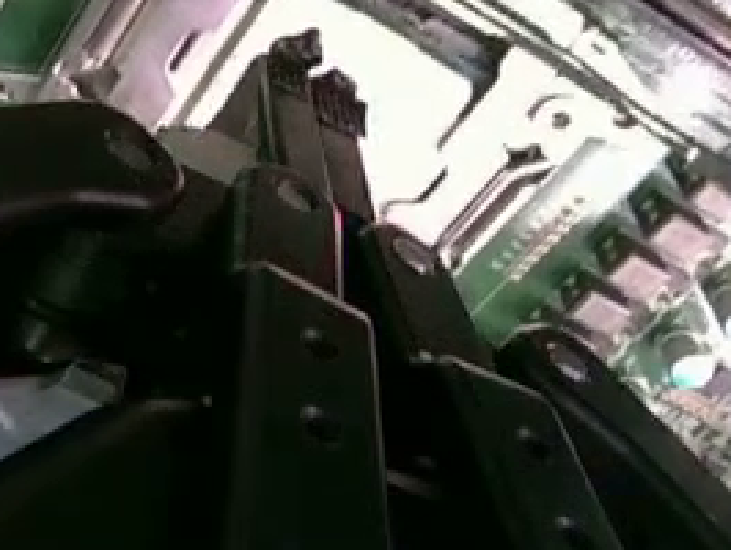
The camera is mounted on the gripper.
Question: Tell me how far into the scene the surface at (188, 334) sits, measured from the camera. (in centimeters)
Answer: ~11 cm

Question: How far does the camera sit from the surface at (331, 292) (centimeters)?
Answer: ~11 cm

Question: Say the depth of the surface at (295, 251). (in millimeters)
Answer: ~110 mm

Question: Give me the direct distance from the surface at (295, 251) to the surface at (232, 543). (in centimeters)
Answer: ~5 cm

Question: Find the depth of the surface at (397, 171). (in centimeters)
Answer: ~19 cm

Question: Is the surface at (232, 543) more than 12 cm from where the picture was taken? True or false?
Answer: false

